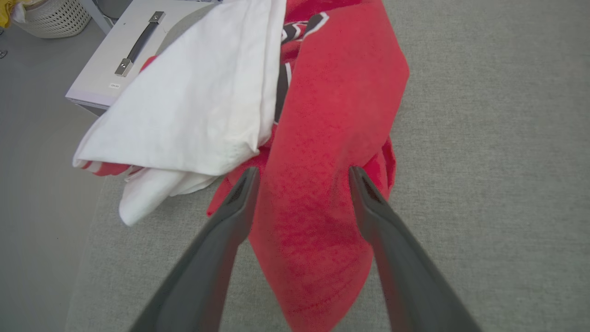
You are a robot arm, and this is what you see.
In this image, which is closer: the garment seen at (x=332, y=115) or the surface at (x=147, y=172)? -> The garment seen at (x=332, y=115).
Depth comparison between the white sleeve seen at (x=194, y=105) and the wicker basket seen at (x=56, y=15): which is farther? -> The wicker basket.
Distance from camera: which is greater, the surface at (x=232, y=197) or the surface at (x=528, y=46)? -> The surface at (x=528, y=46).
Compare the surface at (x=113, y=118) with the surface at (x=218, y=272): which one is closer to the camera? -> The surface at (x=218, y=272).
